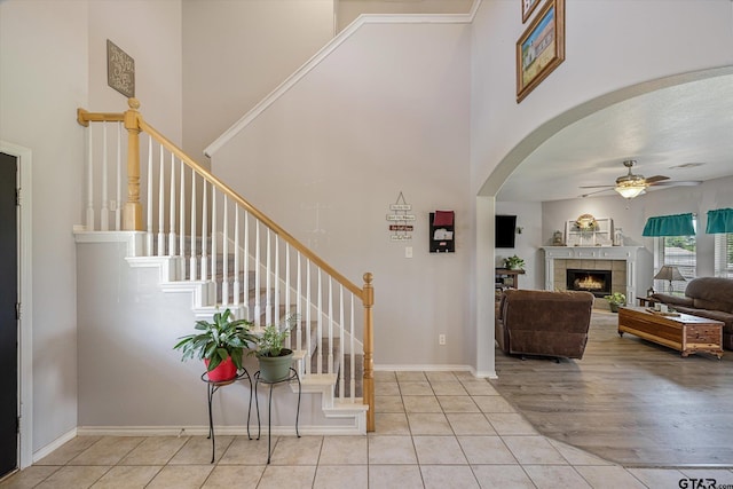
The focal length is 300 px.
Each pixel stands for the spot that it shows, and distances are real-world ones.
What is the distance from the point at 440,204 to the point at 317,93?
1926mm

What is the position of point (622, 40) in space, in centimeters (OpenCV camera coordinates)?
(125, -100, 148)

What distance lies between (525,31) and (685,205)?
629cm

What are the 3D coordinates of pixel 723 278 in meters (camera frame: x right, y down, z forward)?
(5.73, 0.55, 4.87)

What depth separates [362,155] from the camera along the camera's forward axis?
140 inches

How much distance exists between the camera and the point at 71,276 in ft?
7.53

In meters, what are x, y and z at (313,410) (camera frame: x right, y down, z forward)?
(-0.41, 1.29, 2.36)

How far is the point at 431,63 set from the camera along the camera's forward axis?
353 cm

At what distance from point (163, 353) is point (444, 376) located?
2.74 m

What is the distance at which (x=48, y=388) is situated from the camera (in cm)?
214

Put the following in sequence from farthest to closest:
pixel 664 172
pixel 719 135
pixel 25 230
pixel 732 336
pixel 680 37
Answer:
1. pixel 664 172
2. pixel 732 336
3. pixel 719 135
4. pixel 25 230
5. pixel 680 37

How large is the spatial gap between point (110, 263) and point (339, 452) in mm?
2230

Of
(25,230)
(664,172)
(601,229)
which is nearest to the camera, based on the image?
(25,230)

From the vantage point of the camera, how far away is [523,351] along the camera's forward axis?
388 cm

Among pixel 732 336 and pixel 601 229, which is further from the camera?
pixel 601 229

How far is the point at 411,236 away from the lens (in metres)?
3.55

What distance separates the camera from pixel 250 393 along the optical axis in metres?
2.36

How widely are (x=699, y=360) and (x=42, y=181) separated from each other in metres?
7.09

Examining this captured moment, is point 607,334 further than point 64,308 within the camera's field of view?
Yes

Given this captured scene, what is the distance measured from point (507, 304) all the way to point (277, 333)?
114 inches

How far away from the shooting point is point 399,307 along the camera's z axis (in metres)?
3.55

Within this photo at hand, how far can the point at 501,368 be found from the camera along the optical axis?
11.9 feet

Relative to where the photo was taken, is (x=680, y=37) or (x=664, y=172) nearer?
(x=680, y=37)
